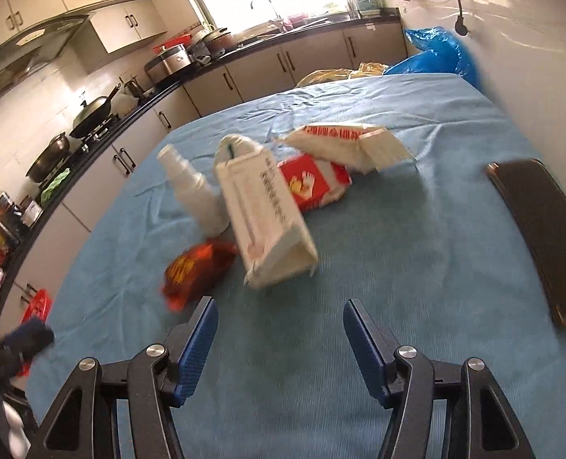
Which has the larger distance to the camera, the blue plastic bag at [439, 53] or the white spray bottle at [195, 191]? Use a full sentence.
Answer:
Seen from the camera, of the blue plastic bag at [439, 53] and the white spray bottle at [195, 191] the further one is the blue plastic bag.
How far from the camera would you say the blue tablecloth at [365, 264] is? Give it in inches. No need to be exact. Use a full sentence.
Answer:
The camera is separated from the blue tablecloth at [365, 264] by 7 in.
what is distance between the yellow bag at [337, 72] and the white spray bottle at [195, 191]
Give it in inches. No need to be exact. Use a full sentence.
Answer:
The segment joining the yellow bag at [337, 72] and the white spray bottle at [195, 191] has a length of 32 in.
